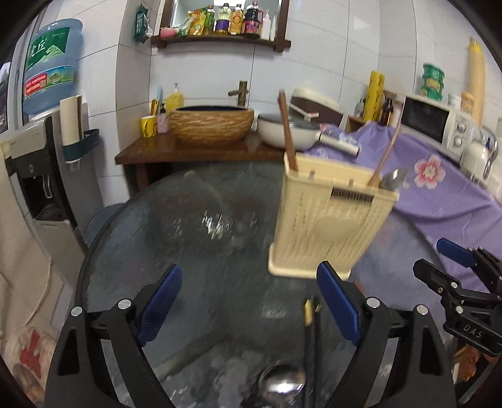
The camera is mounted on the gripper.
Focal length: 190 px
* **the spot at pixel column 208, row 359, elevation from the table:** 0.0 centimeters
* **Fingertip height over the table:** 12.8 centimeters
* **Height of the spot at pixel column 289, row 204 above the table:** 12.3 centimeters
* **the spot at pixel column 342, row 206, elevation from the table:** 13.2 centimeters
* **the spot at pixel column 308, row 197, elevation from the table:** 13.7 centimeters
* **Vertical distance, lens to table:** 23.1 centimeters
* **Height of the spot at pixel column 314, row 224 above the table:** 10.3 centimeters
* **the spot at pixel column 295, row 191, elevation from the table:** 14.1 centimeters
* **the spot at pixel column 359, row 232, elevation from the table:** 10.0 centimeters
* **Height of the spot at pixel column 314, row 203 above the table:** 13.1 centimeters
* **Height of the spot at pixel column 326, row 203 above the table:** 13.4 centimeters
